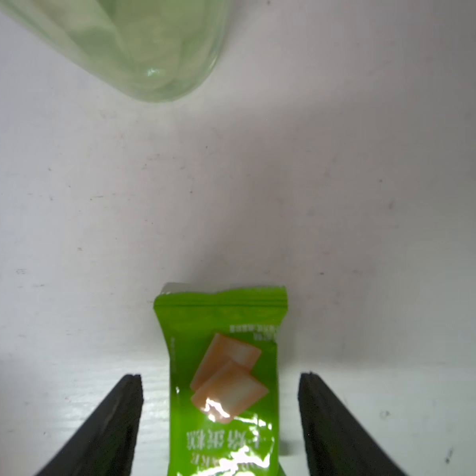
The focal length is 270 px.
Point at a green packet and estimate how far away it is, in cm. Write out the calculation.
Position in the image: (221, 328)
Opposite edges: (170, 381), (277, 381)
Span in pixels = 277 − 170 = 107 px
Real span ≈ 4.1 cm
Distance from the camera = focal length × real span ÷ span in pixels = 270 × 4.1 ÷ 107 = 10.3 cm
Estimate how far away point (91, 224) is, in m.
0.11
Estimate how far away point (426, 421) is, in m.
0.11
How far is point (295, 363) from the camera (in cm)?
11.4
